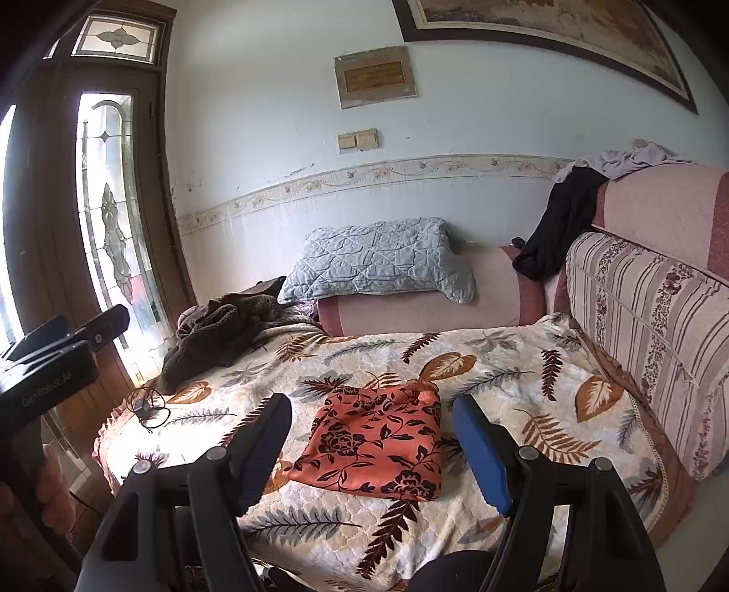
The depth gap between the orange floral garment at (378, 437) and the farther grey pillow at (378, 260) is 405 mm.
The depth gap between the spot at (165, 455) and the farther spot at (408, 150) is 511 mm.
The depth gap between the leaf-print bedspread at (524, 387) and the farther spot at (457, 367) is 129 mm.
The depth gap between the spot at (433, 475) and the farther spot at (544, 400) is 142 mm.
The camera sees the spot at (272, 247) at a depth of 1253 mm.
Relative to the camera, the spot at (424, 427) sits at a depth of 448 mm.
